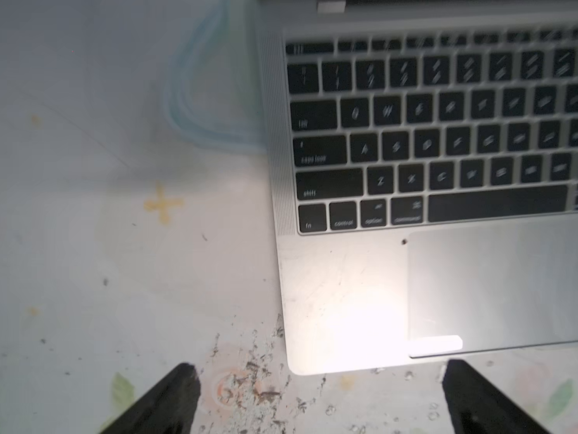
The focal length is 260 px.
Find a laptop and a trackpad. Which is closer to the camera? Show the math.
Laptop: pixel (483, 106), depth: about 15.5 cm
Trackpad: pixel (506, 285), depth: about 18.0 cm
Depths: 15.5 < 18.0
Answer: laptop
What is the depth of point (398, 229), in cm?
17.0
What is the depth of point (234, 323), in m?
0.183
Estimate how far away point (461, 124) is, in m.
0.157
